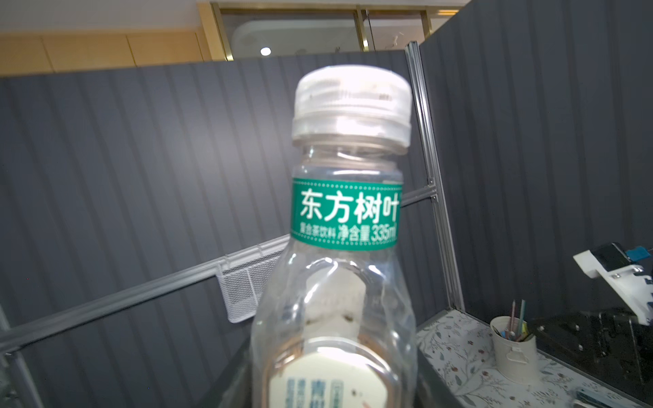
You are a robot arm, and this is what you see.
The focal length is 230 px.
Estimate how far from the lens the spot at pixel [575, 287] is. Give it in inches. That's 22.4 in.
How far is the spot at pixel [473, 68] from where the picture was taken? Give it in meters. I'd say 0.644 m.
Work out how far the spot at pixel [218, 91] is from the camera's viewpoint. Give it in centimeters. Somewhere near 58.3 cm.
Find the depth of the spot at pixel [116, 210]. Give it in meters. I'd say 0.517 m.
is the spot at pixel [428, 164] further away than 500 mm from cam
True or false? True
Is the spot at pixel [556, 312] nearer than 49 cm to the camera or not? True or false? False
